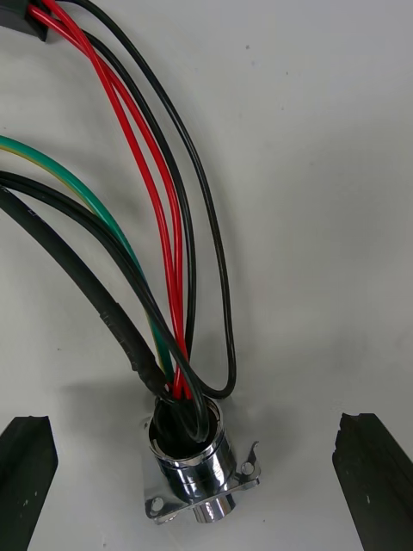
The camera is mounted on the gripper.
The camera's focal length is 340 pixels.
More than 20 cm between the camera and the single small black plug at (18, 18)? Answer yes or no.

no

Tell me the distance from the viewpoint to pixel (107, 175). [centimetres]

Around 10.0 cm.

Guess how far pixel (302, 300) is from the lens. [centimetres]

Pixel (302, 300) sits about 10.7 cm away.

What depth does the camera see pixel (112, 154) at, in centimetres?

About 9.9 cm from the camera.

Distance between the single small black plug at (18, 18) and pixel (144, 209) please
[centimetres]

They're about 5.6 cm apart.

Please tell me the depth of pixel (276, 194) as seen from the camera. [centimetres]

Roughly 10.2 cm from the viewpoint.

